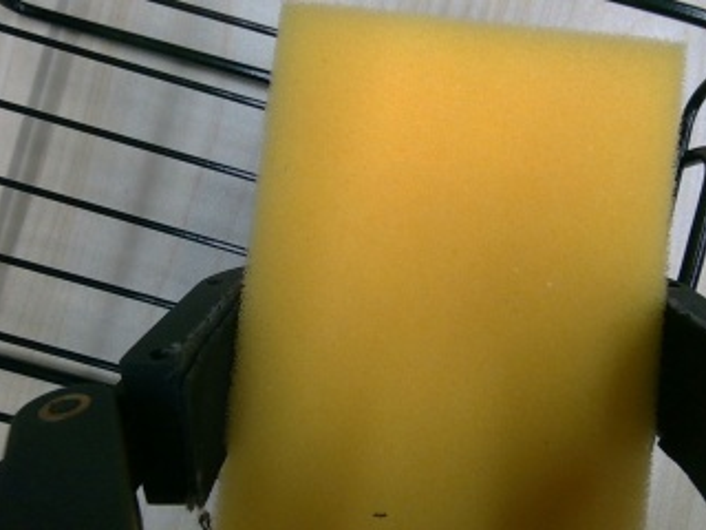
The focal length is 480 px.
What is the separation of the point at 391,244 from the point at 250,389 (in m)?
0.032

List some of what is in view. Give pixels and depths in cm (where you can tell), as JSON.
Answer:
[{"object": "wire rack", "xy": [91, 175]}, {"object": "yellow sponge", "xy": [455, 274], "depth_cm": 7.0}]

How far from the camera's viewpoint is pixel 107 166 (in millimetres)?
152

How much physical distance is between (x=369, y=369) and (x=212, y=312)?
2.7cm

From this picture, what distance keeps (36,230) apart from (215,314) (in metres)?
0.106

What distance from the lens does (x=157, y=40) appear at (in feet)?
0.497

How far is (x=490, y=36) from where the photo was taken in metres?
0.068

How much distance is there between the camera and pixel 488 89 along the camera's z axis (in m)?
0.068

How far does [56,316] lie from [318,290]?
11.9cm

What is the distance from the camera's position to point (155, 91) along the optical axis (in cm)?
15.2

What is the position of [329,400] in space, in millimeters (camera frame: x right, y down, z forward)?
(-3, 20, 72)

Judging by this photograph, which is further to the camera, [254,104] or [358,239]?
[254,104]

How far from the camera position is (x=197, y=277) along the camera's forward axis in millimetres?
151

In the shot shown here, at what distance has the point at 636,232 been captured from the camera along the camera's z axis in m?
0.069

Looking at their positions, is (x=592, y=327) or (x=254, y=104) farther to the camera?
(x=254, y=104)

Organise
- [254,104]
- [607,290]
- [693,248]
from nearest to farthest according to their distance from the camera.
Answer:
[607,290] → [693,248] → [254,104]

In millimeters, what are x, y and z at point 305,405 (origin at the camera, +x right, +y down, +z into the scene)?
(-7, 21, 73)

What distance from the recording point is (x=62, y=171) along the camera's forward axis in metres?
0.153
